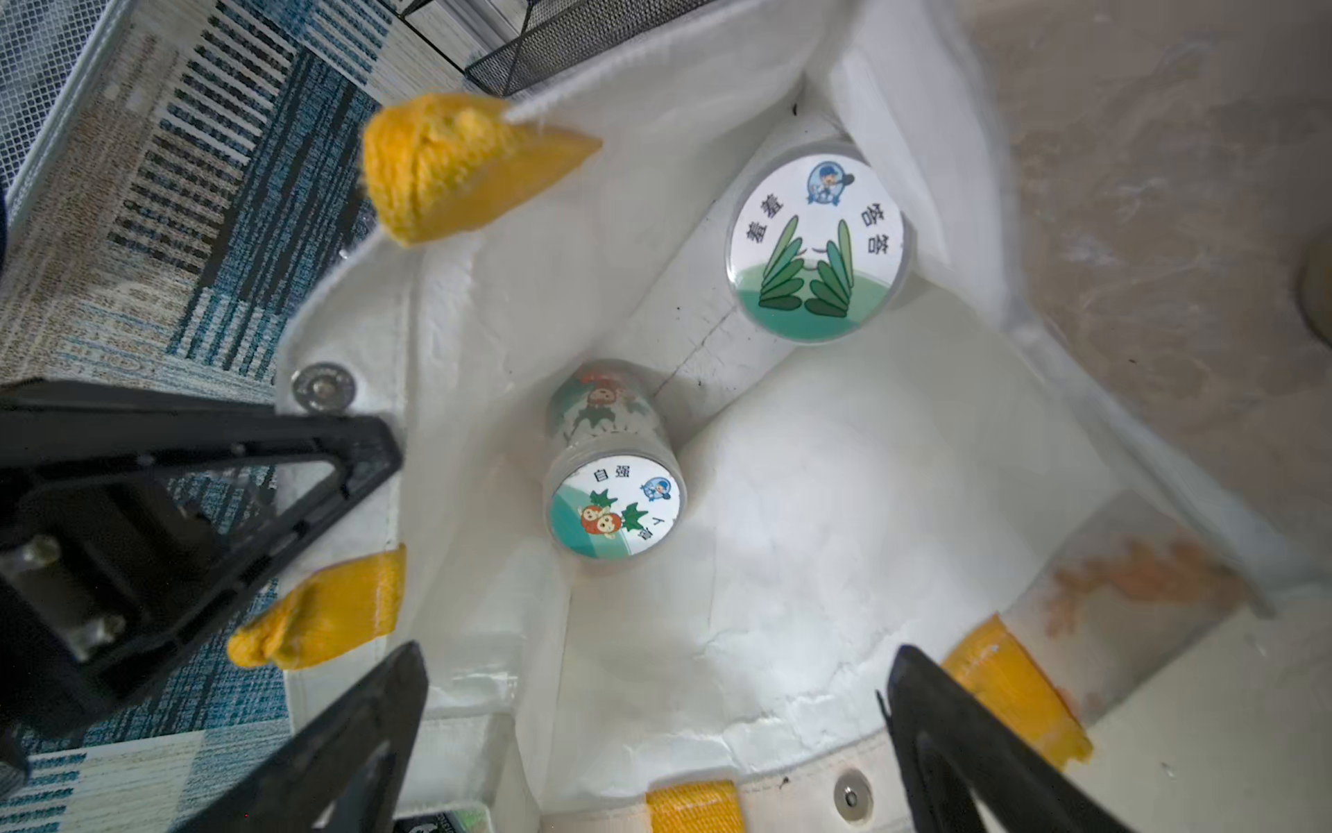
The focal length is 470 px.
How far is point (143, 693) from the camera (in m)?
0.11
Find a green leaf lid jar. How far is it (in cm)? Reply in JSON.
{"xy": [816, 244], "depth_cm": 20.7}
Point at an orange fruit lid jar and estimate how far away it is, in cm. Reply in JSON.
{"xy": [615, 505], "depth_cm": 26.8}
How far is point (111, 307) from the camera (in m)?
0.42
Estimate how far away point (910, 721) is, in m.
0.09
